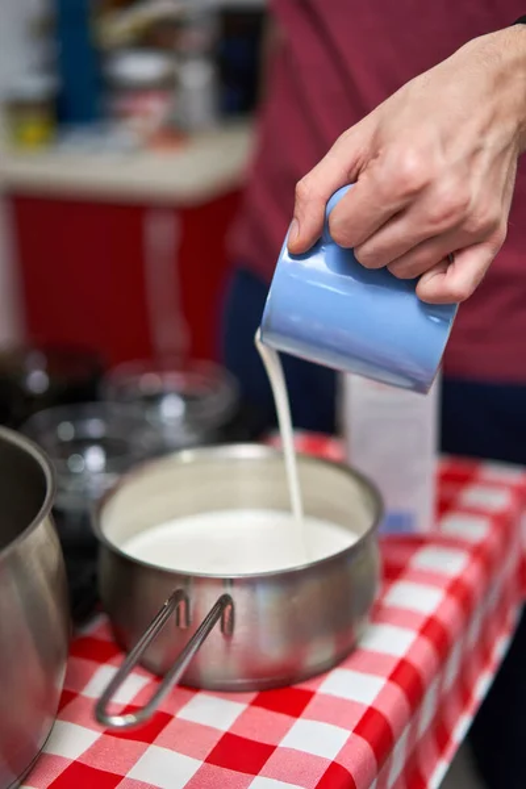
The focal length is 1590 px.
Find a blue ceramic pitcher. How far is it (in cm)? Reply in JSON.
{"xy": [354, 316], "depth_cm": 79.0}
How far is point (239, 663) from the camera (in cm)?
81.2
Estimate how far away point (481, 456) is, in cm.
114.3
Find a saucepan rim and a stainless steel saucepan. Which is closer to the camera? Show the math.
Saucepan rim: pixel (236, 454), depth ≈ 95.9 cm
Stainless steel saucepan: pixel (234, 605), depth ≈ 79.4 cm
Depths: 79.4 < 95.9
Closer: stainless steel saucepan
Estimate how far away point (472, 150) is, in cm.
74.9
